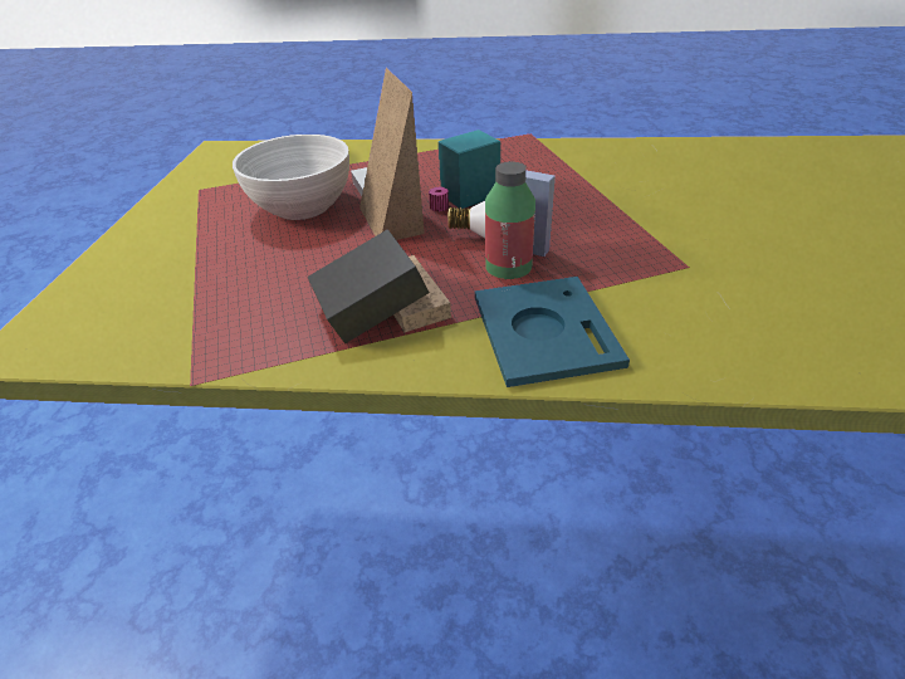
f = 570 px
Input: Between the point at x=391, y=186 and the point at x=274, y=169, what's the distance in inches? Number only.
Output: 9.0
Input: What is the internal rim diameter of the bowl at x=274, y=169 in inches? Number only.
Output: 5.4
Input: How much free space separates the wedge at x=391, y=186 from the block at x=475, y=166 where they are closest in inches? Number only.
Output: 2.1
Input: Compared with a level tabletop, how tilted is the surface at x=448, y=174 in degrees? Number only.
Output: 90
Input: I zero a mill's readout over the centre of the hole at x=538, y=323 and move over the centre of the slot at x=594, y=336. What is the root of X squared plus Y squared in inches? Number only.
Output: 2.1
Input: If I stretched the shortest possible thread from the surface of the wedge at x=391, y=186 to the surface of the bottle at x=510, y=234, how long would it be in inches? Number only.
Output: 3.9
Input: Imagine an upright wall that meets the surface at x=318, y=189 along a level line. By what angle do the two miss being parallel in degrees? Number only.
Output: 12
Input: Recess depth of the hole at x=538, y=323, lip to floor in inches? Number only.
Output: 0.3
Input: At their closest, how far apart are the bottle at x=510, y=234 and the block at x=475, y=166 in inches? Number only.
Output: 4.7
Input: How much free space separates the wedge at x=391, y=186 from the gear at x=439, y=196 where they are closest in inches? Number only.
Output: 1.1
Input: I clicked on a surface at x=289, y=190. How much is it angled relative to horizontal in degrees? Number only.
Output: 83
